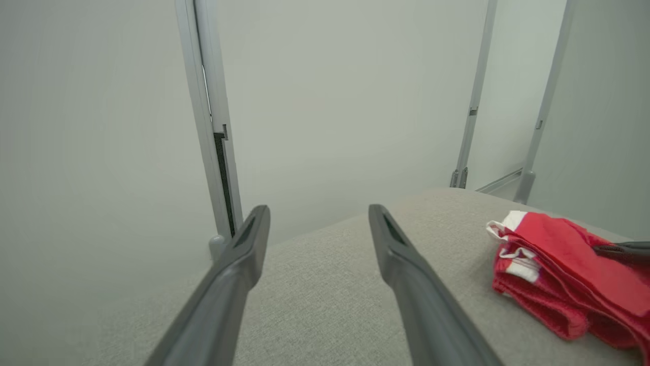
Tell me the distance from the camera to the garment located at (558,275). Answer: About 21.2 cm.
Of the two, the surface at (569,27) and the surface at (491,250), which is closest to the camera? Answer: The surface at (491,250).
which of the surface at (226,334) and the surface at (82,25) does the camera see from farther away Answer: The surface at (82,25).
